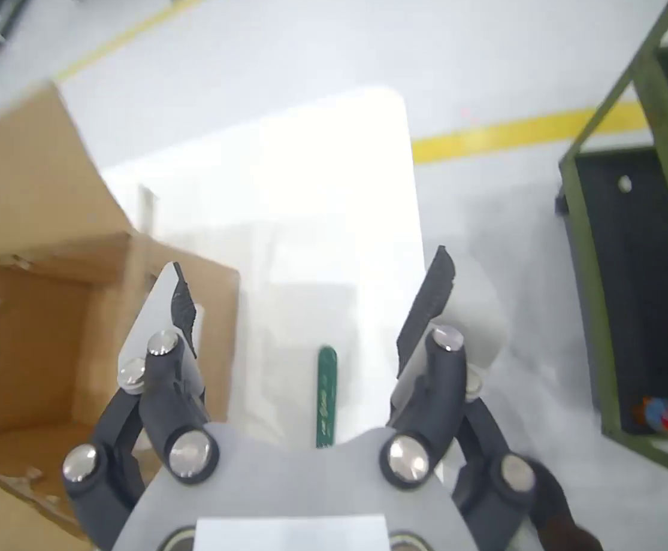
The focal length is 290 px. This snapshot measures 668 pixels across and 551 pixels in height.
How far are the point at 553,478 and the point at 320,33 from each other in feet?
5.820

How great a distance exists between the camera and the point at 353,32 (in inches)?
46.14

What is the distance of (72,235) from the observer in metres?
0.234

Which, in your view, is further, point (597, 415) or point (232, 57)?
point (232, 57)

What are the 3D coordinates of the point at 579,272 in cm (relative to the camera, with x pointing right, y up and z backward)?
(66.0, 0.5, -81.0)

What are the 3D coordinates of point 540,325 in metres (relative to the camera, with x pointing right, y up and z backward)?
(0.557, -0.139, -0.824)

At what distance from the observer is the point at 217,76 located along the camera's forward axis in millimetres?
1344

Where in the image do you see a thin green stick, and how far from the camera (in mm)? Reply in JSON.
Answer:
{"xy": [325, 395], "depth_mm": 307}

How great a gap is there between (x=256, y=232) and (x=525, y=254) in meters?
0.817

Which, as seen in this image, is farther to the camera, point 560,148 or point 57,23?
point 57,23

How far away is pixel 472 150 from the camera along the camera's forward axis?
37.68 inches

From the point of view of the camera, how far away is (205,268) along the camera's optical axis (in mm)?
305

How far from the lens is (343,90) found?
3.713ft

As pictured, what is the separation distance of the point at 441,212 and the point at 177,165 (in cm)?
78.3

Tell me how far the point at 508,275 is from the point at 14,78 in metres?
4.281

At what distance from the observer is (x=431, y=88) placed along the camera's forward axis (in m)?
1.035

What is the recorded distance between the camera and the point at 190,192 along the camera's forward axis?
42.5 cm

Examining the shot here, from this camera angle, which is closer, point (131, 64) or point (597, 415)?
point (597, 415)
